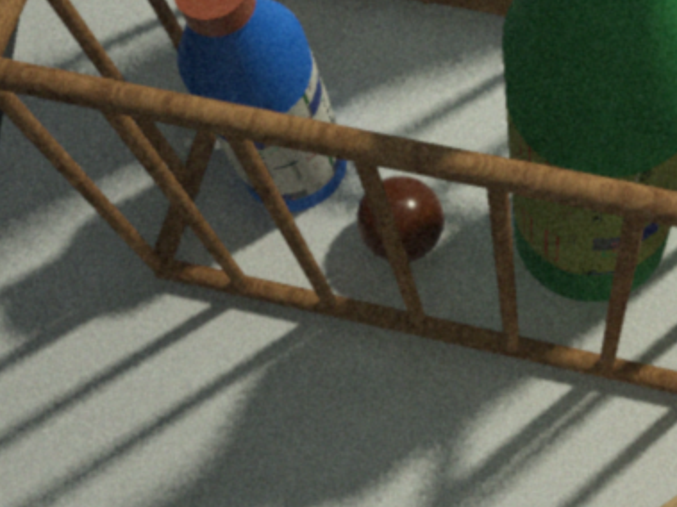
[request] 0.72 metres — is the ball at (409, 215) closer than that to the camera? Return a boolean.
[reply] True
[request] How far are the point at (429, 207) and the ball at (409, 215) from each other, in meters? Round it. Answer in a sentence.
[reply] The real-world distance between the point at (429, 207) and the ball at (409, 215) is approximately 0.01 metres.
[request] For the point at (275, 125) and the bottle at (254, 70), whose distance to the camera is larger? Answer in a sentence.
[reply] Out of the point at (275, 125) and the bottle at (254, 70), the one further from the camera is the bottle at (254, 70).
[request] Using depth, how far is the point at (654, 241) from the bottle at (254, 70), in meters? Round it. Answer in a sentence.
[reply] The real-world distance between the point at (654, 241) and the bottle at (254, 70) is approximately 0.19 metres.
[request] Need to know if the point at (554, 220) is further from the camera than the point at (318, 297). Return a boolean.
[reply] False
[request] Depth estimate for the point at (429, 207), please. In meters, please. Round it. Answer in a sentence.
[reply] The point at (429, 207) has a depth from the camera of 0.55 metres.
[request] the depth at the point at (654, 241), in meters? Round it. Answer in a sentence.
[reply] Measured from the camera, the point at (654, 241) is 0.50 metres away.
